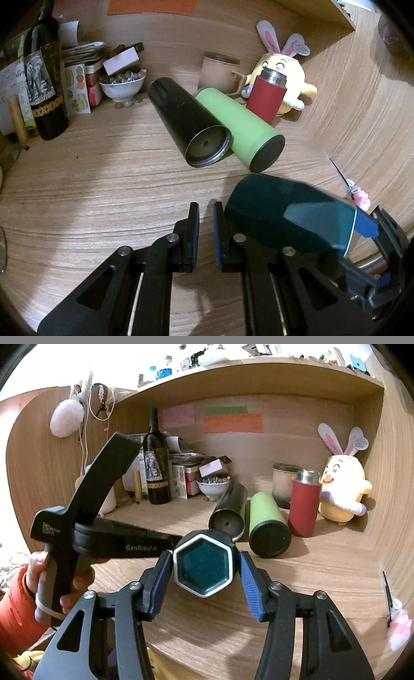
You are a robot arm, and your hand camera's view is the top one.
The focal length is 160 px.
The z-distance from the camera to the surface at [263, 202] is 10.1 cm.
The z-distance from the camera to the black tumbler at pixel [189, 127] is 17.2 cm.
The z-distance from the camera to the cup at pixel [284, 217] is 8.9 cm.
The z-distance from the camera to the plush chick at pixel [295, 79] is 30.1 cm.
The z-distance from the camera to the wooden desk at pixel [103, 181] is 15.7 cm.
The z-distance from the camera to the red flask at pixel [267, 98] is 23.9 cm.
